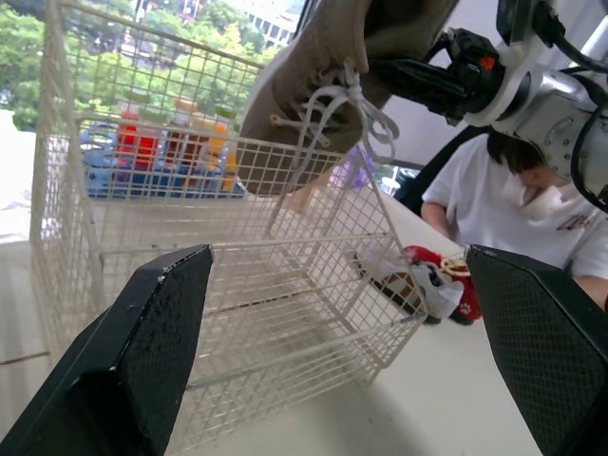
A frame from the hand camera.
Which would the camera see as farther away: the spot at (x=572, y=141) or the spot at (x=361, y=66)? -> It would be the spot at (x=572, y=141).
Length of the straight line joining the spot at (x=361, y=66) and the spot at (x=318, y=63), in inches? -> Roughly 1.3in in a straight line.
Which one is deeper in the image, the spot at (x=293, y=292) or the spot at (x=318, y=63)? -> The spot at (x=293, y=292), it's more distant.
